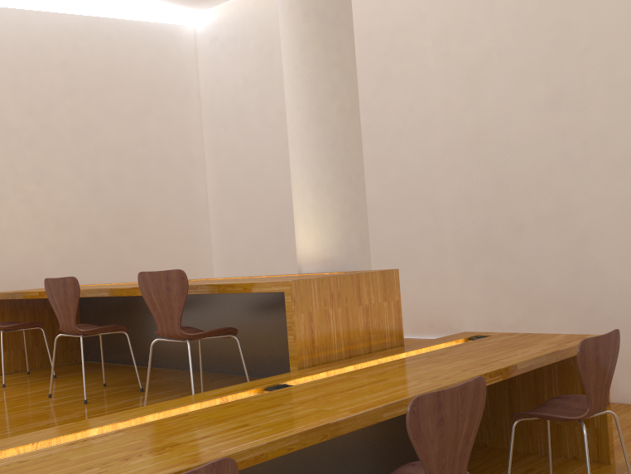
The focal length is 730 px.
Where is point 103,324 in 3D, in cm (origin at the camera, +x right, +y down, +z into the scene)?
(-162, 67, 554)

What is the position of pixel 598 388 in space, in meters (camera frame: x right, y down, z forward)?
(1.09, 0.58, 2.87)

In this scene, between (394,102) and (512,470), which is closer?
(512,470)

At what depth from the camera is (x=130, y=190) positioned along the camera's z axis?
22.3 ft

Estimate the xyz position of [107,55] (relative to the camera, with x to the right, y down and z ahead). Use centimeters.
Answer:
(-192, -167, 673)

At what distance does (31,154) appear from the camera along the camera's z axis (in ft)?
20.1

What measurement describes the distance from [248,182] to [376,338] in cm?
380

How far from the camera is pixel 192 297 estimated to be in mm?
4764

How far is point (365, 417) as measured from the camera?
2199 mm

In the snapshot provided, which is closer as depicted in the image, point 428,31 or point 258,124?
point 428,31

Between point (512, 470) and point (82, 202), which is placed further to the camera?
point (82, 202)

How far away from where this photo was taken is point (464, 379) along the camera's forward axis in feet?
8.58

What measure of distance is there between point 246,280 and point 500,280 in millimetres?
2356

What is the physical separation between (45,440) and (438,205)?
157 inches

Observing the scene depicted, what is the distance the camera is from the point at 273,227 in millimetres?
6824

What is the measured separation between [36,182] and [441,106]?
11.1 ft

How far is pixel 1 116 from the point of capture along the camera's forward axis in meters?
5.95

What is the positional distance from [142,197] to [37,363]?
2.00m

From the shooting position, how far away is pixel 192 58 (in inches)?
294

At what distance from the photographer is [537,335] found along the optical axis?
3669mm

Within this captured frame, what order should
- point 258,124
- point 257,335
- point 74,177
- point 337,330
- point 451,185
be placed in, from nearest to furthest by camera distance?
point 337,330, point 257,335, point 451,185, point 74,177, point 258,124

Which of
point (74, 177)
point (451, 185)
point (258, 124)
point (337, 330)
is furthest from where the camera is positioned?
point (258, 124)

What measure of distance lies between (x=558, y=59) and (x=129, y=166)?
3862 millimetres
